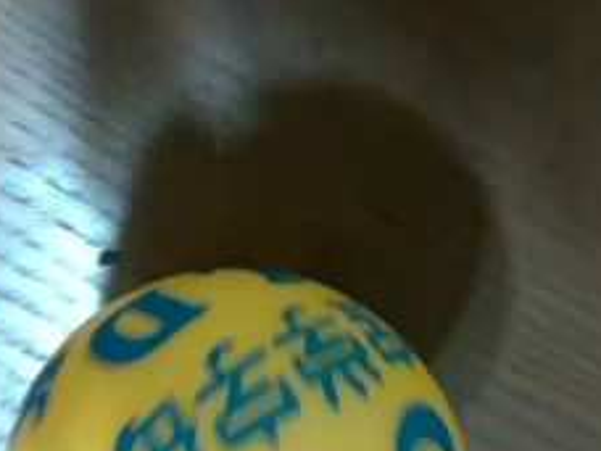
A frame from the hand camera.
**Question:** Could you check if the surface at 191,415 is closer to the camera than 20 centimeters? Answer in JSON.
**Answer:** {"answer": true}

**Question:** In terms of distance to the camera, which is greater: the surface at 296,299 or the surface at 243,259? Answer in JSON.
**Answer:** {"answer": "surface at 243,259"}

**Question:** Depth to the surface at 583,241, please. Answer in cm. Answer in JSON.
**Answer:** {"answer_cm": 14.3}

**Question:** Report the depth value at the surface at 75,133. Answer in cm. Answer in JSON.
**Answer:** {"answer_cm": 13.7}

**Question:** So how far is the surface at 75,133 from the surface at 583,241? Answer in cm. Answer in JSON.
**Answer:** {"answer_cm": 8.5}

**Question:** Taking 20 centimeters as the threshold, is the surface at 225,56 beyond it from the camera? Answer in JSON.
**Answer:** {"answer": false}

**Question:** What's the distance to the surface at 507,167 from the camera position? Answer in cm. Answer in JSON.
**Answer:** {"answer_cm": 13.9}

